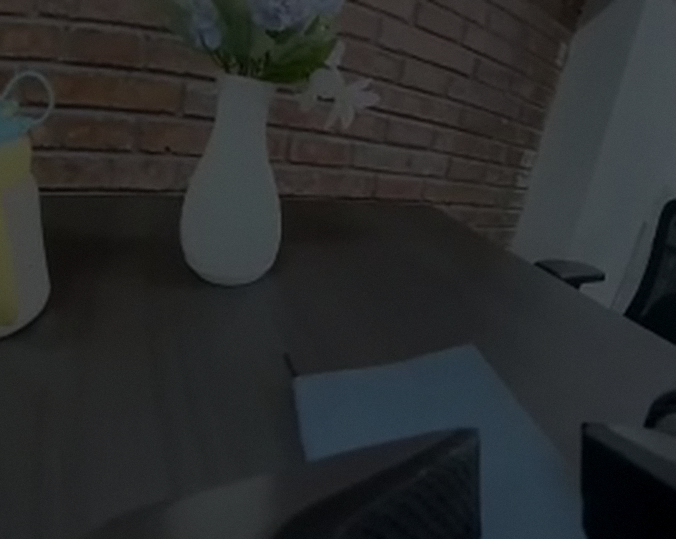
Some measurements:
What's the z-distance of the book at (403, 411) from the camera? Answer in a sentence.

The camera's distance to the book at (403, 411) comes out to 27.6 centimetres.

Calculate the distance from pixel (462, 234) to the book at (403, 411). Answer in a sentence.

The 3D distance between pixel (462, 234) and the book at (403, 411) comes to 49.2 centimetres.

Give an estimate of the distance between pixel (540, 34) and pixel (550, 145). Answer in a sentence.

A straight line from pixel (540, 34) to pixel (550, 145) would be 30.8 centimetres long.

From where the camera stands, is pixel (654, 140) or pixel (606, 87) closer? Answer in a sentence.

From the camera's viewpoint, the closer of pixel (654, 140) and pixel (606, 87) is pixel (606, 87).

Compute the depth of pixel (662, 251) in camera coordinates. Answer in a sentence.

From where the picture was taken, pixel (662, 251) is about 82.8 centimetres away.

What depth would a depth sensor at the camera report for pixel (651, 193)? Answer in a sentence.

Seen from the camera, pixel (651, 193) lies at a depth of 96.1 centimetres.

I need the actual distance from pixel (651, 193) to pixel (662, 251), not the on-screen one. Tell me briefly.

The distance of pixel (651, 193) from pixel (662, 251) is about 27.6 centimetres.

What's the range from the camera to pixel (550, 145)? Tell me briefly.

The picture puts pixel (550, 145) at a depth of 90.5 centimetres.

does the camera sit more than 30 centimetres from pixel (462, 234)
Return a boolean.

true

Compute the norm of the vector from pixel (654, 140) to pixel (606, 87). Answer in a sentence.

Measured in 3D, the distance from pixel (654, 140) to pixel (606, 87) is 32.1 centimetres.

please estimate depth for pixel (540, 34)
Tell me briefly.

The distance between the lens and pixel (540, 34) is 77.4 centimetres.

